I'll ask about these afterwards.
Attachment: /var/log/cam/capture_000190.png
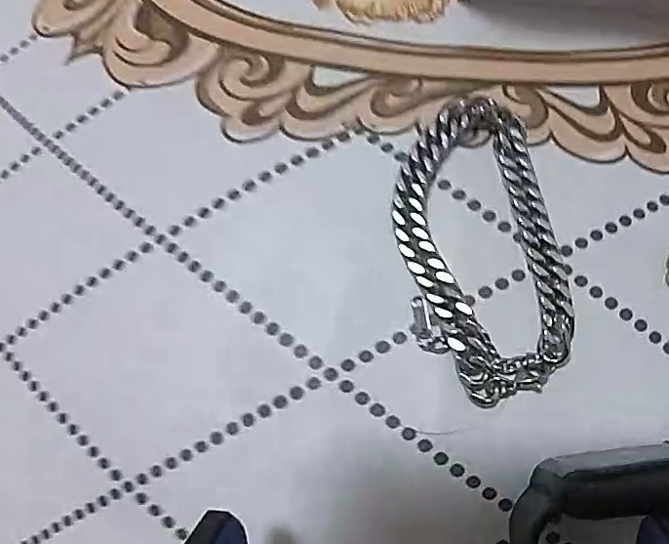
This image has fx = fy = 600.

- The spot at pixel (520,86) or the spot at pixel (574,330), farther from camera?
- the spot at pixel (520,86)
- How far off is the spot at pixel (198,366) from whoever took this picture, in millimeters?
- roughly 151 mm
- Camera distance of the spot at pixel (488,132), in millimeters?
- roughly 158 mm
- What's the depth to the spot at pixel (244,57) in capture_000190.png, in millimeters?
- roughly 178 mm
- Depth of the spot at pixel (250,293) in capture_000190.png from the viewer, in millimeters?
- roughly 154 mm
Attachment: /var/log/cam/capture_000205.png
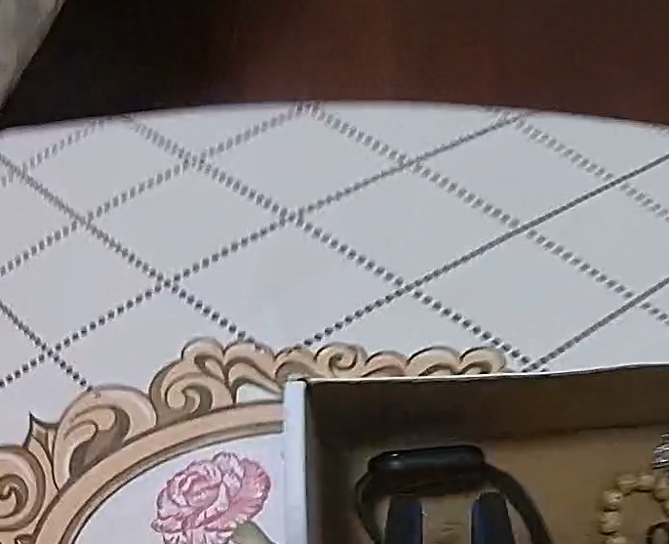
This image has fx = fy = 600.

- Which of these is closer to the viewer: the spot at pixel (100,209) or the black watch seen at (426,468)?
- the black watch seen at (426,468)
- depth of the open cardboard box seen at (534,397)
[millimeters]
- roughly 175 mm
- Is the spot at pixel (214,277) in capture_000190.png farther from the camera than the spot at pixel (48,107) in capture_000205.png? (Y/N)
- N
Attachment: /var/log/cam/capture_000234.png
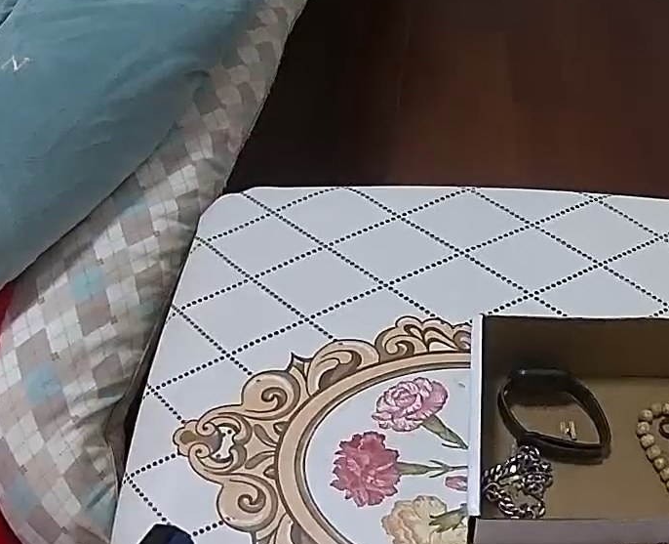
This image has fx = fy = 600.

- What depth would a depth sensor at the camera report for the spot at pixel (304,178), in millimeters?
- roughly 1167 mm
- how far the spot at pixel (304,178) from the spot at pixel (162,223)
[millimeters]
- roughly 665 mm
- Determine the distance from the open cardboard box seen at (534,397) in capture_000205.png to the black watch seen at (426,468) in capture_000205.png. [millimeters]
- roughly 42 mm
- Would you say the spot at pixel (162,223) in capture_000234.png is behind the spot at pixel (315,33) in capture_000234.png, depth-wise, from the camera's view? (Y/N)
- N
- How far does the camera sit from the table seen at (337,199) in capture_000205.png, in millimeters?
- roughly 275 mm
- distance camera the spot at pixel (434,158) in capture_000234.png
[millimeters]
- roughly 1147 mm
